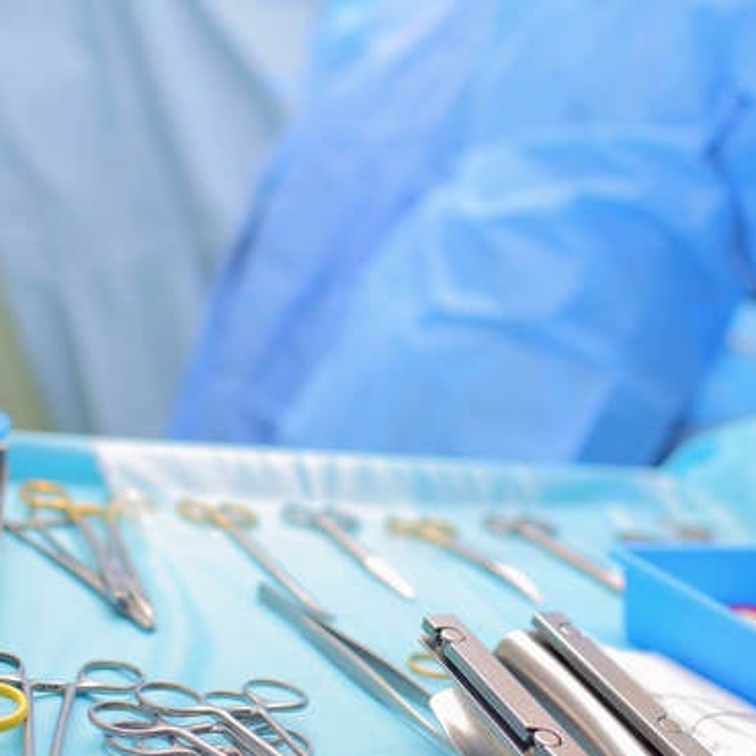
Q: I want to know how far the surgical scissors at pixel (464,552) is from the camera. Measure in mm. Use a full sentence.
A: The surgical scissors at pixel (464,552) appears at a camera distance of 1039 mm.
